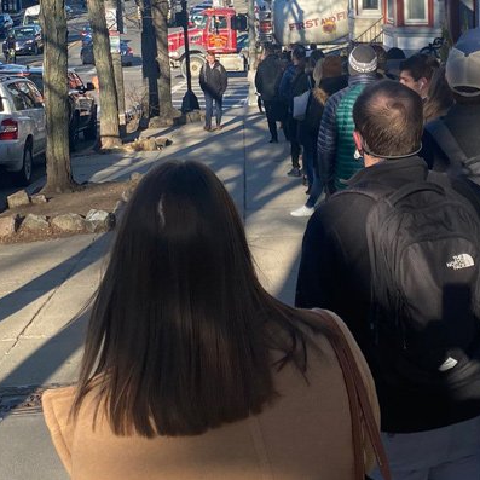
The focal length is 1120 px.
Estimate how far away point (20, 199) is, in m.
13.867
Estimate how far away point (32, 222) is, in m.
11.859
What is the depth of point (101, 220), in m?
11.984
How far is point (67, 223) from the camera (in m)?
11.875
